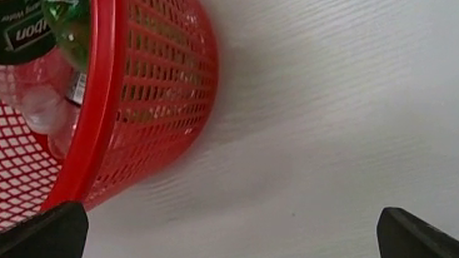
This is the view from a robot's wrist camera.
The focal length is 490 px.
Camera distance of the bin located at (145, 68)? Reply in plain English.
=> The bin located at (145, 68) appears at a camera distance of 225 mm.
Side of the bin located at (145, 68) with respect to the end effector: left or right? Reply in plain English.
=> The lateral correction needed for the bin located at (145, 68) is to the left.
